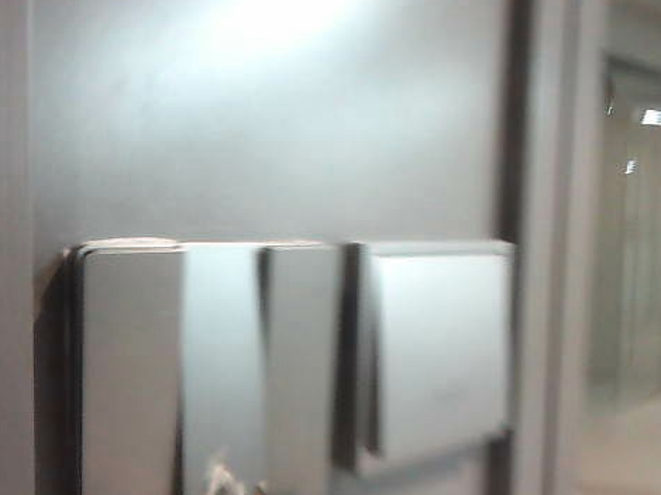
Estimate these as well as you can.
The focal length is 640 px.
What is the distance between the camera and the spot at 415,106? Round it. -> 11 inches
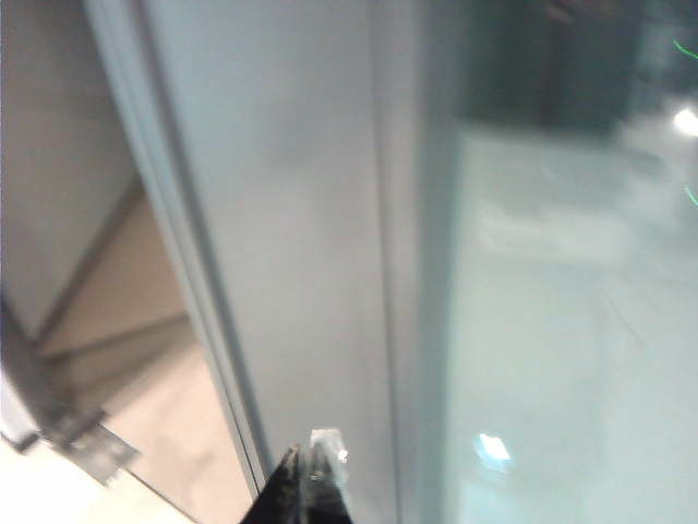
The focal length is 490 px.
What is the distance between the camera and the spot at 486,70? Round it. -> 13 inches
